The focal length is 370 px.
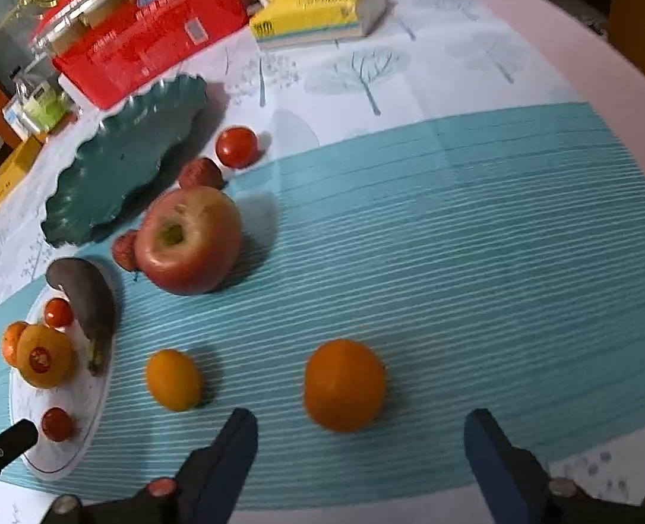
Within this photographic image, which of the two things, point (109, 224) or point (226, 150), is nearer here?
point (226, 150)

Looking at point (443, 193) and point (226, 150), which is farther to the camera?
point (226, 150)

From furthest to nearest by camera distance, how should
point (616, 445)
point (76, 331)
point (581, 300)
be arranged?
point (76, 331), point (581, 300), point (616, 445)

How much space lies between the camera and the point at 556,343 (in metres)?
0.144

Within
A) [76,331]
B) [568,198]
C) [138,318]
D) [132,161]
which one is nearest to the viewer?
[568,198]

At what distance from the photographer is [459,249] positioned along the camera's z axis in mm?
185

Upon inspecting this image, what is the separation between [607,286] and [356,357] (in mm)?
139

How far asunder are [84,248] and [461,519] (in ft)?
1.247

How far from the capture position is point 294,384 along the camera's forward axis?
0.578 ft

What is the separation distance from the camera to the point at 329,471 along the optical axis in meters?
0.149

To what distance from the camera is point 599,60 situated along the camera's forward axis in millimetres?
240

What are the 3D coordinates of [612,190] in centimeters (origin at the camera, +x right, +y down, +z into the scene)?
(17.9, -5.4, 17.3)

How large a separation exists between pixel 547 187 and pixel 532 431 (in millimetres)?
143

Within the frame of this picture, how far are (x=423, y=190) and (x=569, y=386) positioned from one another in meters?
0.138

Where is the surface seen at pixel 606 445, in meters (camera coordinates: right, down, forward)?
(0.129, 0.079, 0.111)

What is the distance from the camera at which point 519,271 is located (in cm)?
16.8

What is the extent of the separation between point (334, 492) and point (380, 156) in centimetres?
20.3

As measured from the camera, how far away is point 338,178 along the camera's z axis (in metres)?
0.237

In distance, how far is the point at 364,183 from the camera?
22.8 cm

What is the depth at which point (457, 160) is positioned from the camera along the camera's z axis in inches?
8.51

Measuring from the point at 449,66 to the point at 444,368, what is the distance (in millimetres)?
260

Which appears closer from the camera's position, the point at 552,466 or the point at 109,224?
the point at 552,466

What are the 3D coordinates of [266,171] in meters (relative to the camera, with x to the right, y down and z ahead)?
(-0.042, -0.068, 0.264)
